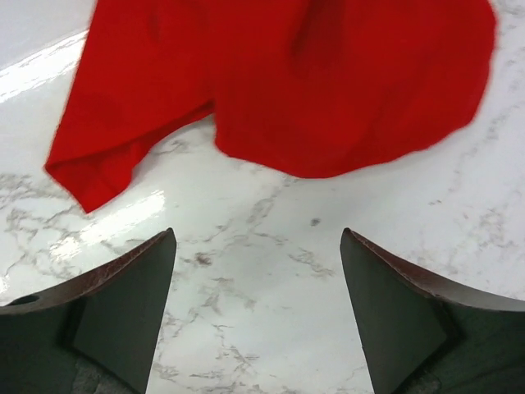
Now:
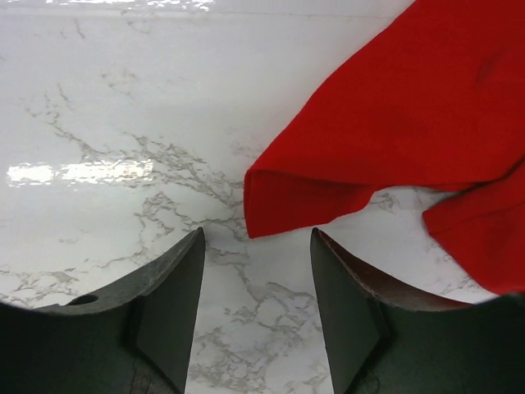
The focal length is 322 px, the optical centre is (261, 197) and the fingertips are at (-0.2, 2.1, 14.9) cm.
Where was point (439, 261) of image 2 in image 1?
[254, 172]
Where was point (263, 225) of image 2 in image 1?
[91, 202]
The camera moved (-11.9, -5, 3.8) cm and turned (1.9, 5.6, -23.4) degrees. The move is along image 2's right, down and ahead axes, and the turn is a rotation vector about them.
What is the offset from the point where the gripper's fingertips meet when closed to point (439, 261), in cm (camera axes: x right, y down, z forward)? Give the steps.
Match in image 1: (254, 172)
Lens distortion: small
Without the rotation = (254, 172) rotated by (-1.9, -5.6, 23.4) degrees = (232, 175)
Shift in x = 232 - 439 = -207 px
Pixels from centre = 232 - 261 = -29 px
Depth = (focal length * move right - pixels from centre * move ahead) / shift = (322 * (-11.9) - (-29) * 3.8) / (-207) = (-3831.8 - (-110.2)) / (-207) = -3721.6 / (-207) = 18.0 cm
Right of the camera: about 10.1 cm
Down from the camera: about 3.6 cm
From the fingertips = (right, down, depth) - fingertips = (10.1, 3.6, 18.0) - (-0.2, 2.1, 14.9) = (10.3, 1.5, 3.1) cm
Between the fingers? no
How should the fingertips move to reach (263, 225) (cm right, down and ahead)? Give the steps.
Match in image 1: (91, 202)
Lens distortion: small
Without the rotation = (91, 202) rotated by (-1.9, -5.6, 23.4) degrees = (61, 135)
Shift in x = 61 - 263 = -202 px
Pixels from centre = 61 - 261 = -200 px
Depth = (focal length * move right - pixels from centre * move ahead) / shift = (322 * (-11.9) - (-200) * 3.8) / (-202) = (-3831.8 - (-760)) / (-202) = -3071.8 / (-202) = 15.2 cm
Right of the camera = (x - centre x) * depth / focal length = (263 - 261) * 15.2 / 322 = 0.1 cm
Down from the camera = (y - centre y) * depth / focal length = (225 - 197) * 15.2 / 322 = 1.3 cm
From the fingertips = (right, down, depth) - fingertips = (0.1, 1.3, 15.2) - (-0.2, 2.1, 14.9) = (0.3, -0.8, 0.3) cm
Between the fingers? maybe
